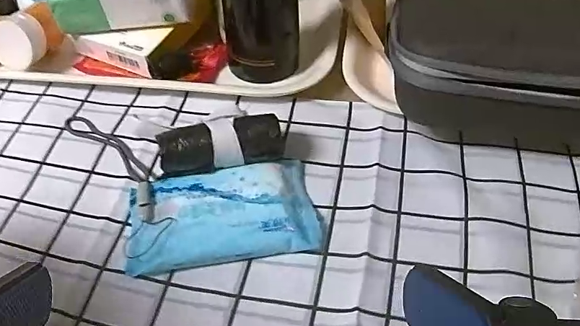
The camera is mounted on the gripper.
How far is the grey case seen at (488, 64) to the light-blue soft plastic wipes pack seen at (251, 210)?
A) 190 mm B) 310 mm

A)

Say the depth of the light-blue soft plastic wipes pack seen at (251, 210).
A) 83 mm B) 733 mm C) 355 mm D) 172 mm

C)

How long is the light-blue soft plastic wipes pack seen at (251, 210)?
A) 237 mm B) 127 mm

B)

